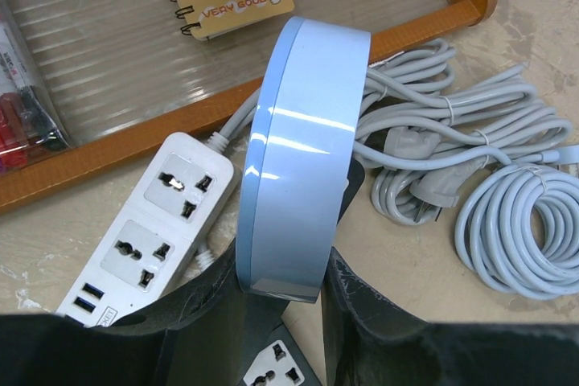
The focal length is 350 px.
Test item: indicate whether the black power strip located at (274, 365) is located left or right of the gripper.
left
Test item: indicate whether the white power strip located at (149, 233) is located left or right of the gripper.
left
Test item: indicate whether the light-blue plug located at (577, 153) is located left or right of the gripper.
right
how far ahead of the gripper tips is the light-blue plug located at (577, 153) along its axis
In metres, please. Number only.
0.136
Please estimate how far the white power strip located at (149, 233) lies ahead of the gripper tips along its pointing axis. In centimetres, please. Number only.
4.5
